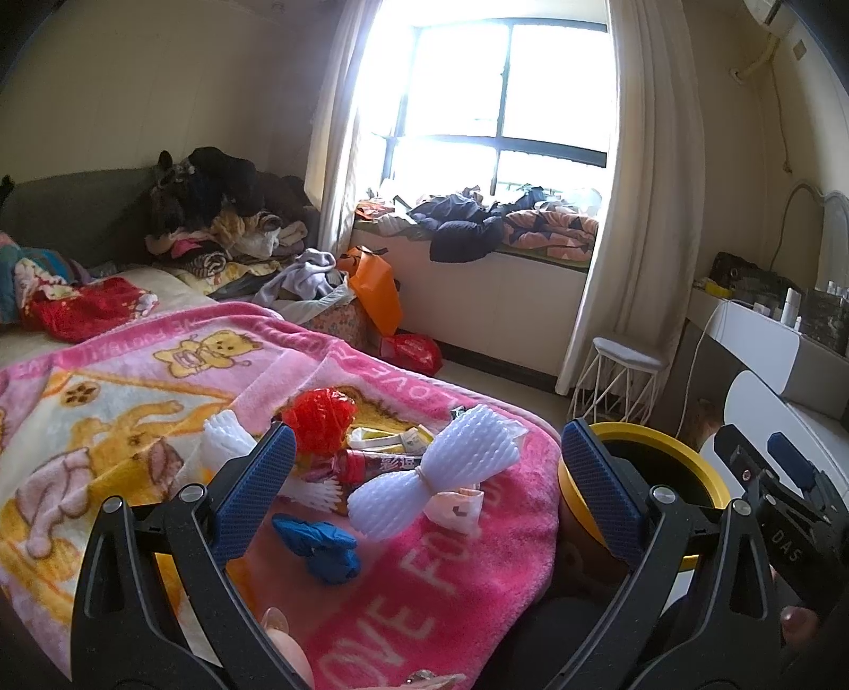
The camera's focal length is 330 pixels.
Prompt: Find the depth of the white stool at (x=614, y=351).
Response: 1.06 m.

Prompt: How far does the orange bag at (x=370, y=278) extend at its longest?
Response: 0.49 m.

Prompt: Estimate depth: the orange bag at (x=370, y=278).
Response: 1.58 m.

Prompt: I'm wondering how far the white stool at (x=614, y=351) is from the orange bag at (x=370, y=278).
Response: 1.15 m.

